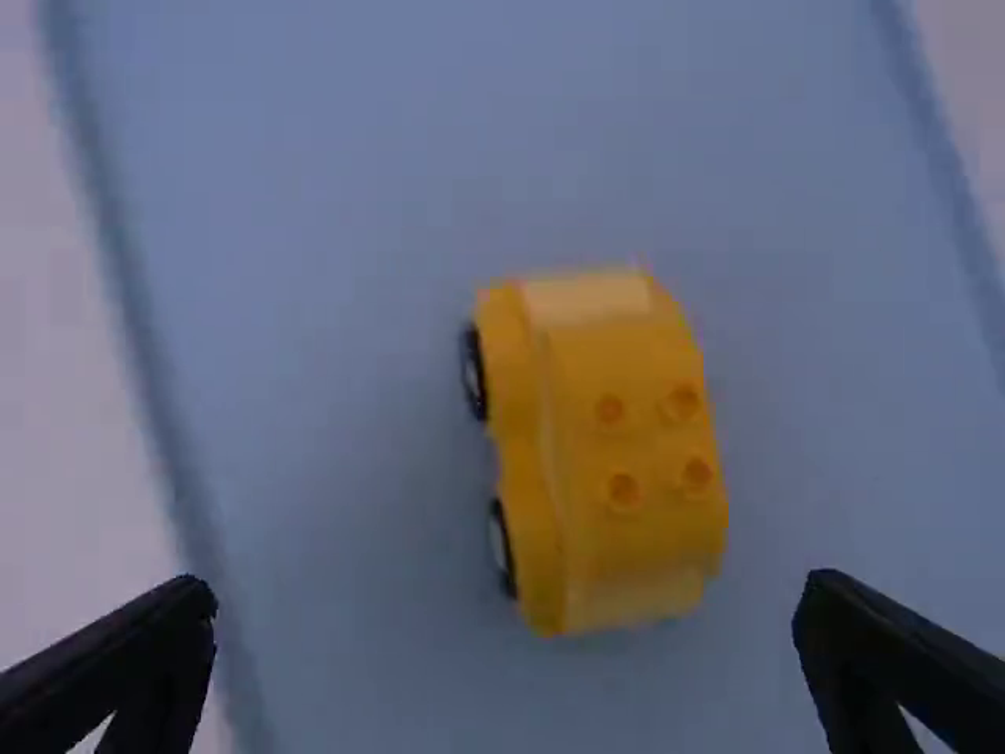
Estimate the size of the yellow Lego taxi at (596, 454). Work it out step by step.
True span ≈ 8.4 cm
Endpoints: (566, 275), (626, 625)
Span in the image = sqrt((626 - 566)^2 + (625 - 275)^2) = 355 px
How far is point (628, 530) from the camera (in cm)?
12.7
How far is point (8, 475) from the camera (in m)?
0.159
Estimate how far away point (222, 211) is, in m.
0.174
